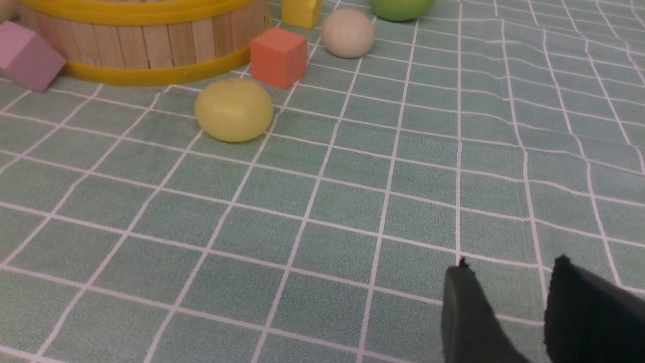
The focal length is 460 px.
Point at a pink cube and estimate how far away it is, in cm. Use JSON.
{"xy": [32, 62], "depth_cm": 35.8}
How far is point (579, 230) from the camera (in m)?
0.30
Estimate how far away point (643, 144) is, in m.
0.38
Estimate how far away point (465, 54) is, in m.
0.48
